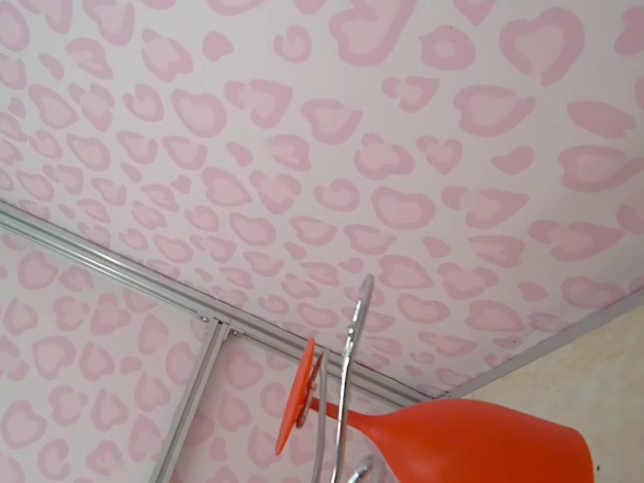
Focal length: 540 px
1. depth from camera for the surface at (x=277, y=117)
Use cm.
Somewhere near 61.5 centimetres.
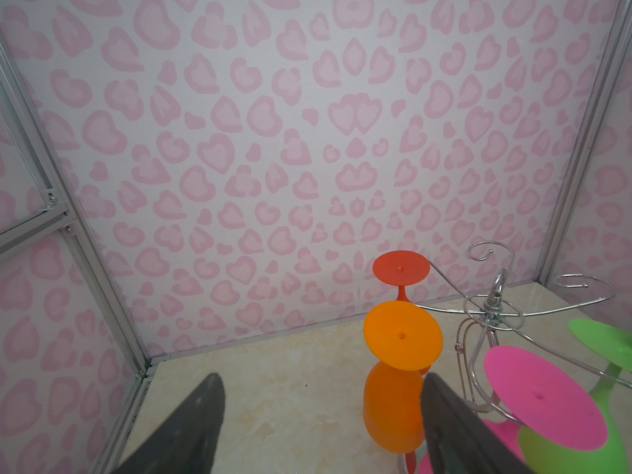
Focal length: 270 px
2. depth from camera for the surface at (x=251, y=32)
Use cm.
Somewhere near 49.2 centimetres.
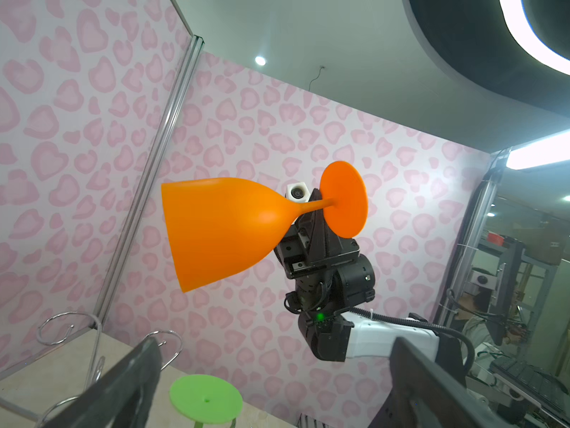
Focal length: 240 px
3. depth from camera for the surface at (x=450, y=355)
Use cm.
Somewhere near 40.0 centimetres.
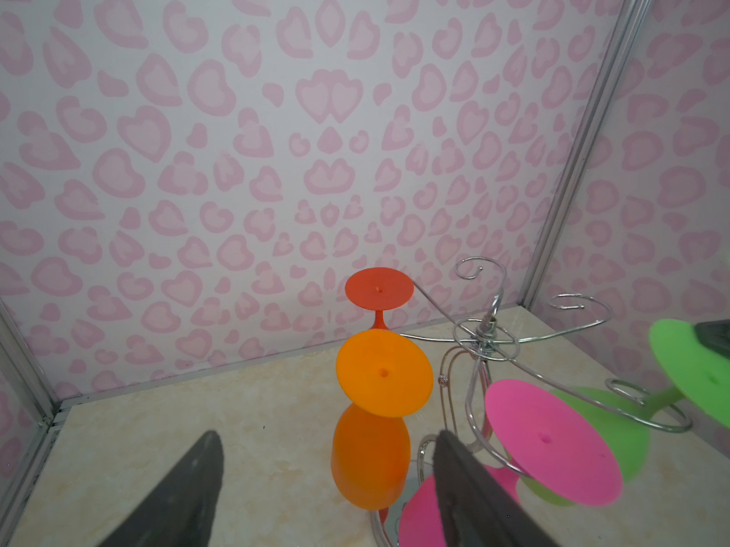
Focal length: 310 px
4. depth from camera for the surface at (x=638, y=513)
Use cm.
Somewhere near 51.0 centimetres.
